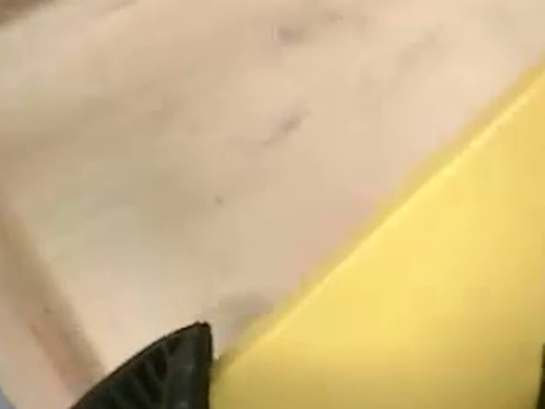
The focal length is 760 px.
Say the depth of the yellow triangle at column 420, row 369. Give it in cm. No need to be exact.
11 cm.
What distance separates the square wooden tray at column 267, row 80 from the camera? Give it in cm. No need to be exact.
12 cm.
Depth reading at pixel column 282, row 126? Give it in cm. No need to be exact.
12 cm.
